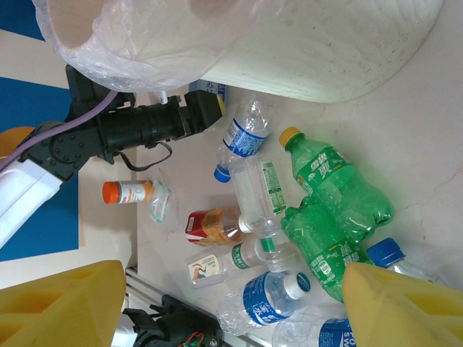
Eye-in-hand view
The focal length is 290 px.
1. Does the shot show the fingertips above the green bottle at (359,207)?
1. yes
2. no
2
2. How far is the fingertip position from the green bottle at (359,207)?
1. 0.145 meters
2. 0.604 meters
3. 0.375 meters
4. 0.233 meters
4
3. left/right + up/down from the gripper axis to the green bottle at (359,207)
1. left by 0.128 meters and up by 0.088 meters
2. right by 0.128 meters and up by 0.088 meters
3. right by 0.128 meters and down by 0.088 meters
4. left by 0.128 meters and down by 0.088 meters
3
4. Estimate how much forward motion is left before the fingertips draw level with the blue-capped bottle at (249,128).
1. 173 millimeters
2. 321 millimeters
2
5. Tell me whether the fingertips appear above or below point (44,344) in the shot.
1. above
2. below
1
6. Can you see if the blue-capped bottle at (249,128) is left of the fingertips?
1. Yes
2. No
2
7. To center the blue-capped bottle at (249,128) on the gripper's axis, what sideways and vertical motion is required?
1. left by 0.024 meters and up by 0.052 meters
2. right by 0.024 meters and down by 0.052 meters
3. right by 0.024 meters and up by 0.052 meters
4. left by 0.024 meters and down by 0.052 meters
2
